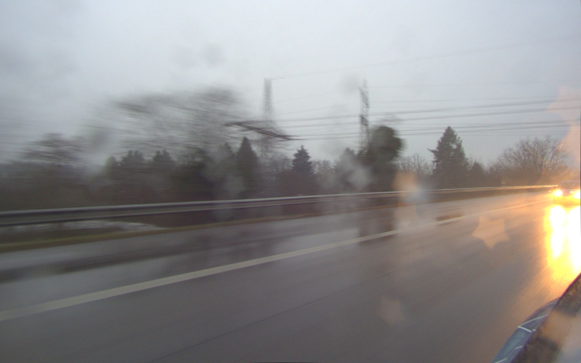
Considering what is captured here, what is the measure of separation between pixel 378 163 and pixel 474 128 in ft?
93.7

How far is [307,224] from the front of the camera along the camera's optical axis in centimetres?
947

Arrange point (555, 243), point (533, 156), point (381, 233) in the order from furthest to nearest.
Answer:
1. point (533, 156)
2. point (381, 233)
3. point (555, 243)

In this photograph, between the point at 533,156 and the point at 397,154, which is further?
the point at 533,156

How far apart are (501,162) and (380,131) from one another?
69053mm

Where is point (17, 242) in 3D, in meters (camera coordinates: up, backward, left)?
(-1.46, -7.07, 6.33)

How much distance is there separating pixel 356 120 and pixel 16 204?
32688 mm

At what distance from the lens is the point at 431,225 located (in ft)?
30.7

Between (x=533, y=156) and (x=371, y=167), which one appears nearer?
(x=371, y=167)

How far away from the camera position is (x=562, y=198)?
19748mm

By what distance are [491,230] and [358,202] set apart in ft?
36.5

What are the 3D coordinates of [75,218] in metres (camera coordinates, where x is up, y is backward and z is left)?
(-0.94, -7.21, 5.07)

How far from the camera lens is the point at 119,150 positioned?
14069 millimetres

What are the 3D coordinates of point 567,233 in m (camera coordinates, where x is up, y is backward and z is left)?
(-1.47, -8.33, -7.80)

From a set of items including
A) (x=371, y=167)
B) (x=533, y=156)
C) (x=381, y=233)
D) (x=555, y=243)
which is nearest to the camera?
(x=555, y=243)

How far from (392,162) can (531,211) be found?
983 cm

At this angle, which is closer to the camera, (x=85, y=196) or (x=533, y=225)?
(x=533, y=225)

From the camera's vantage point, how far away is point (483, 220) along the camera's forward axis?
1053 centimetres

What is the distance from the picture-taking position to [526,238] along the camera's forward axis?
7597 mm

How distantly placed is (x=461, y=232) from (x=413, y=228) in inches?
50.0

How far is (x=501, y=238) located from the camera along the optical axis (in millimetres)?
7608

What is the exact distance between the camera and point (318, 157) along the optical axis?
29.5 m

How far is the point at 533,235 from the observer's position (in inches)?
310
